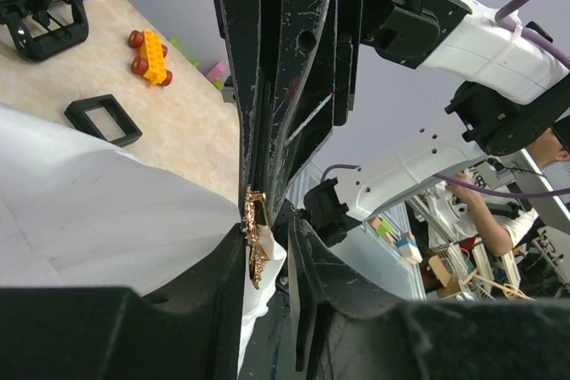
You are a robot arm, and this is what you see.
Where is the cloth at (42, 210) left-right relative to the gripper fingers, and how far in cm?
left: 22.4 cm
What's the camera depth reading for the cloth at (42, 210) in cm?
35.4 cm
